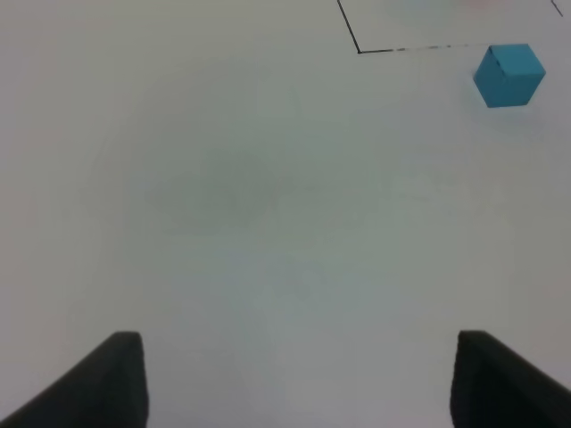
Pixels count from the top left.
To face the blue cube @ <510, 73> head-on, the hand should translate 0.18 metres to the right and 0.01 metres up.
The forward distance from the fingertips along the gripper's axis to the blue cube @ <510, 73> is 0.35 metres.
